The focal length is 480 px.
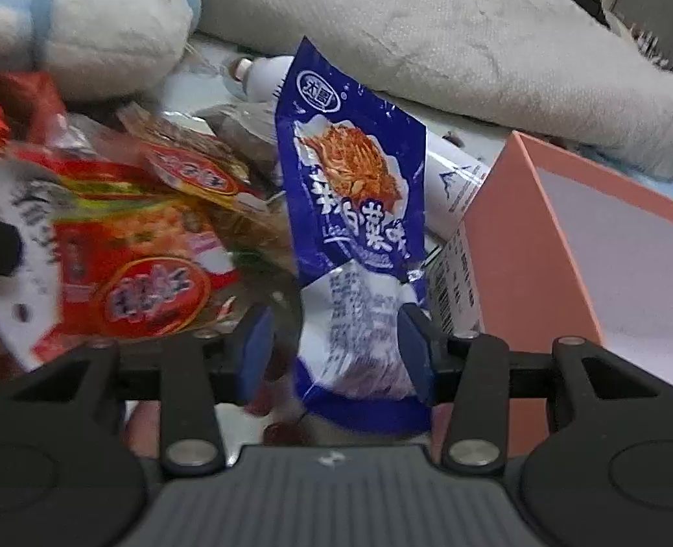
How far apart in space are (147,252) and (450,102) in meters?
0.34

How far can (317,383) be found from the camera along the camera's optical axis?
6.81 inches

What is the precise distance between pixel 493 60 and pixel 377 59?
4.87 inches

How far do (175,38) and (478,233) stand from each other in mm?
234

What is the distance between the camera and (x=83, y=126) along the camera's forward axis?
0.634 ft

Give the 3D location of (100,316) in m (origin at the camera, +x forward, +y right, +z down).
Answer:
(0.164, -0.087, 0.018)

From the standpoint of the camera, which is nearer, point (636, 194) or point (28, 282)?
point (28, 282)

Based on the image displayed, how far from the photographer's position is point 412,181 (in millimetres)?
264

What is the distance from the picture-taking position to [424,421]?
22.4 centimetres

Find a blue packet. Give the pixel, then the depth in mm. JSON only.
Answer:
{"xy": [353, 200], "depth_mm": 220}

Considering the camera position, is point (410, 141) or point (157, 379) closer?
point (157, 379)

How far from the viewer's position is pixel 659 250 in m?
0.26

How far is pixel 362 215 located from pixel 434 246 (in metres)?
0.09

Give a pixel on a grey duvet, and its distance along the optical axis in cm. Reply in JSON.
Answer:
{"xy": [456, 44], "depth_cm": 42.5}

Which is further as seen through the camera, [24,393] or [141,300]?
[141,300]

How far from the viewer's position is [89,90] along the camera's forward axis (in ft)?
0.86

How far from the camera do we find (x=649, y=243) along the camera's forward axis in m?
0.26

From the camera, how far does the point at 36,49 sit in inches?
9.00

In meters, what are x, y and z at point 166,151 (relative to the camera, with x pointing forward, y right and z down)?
(0.216, -0.082, -0.057)

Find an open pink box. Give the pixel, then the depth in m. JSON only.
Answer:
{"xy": [651, 265], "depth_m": 0.270}
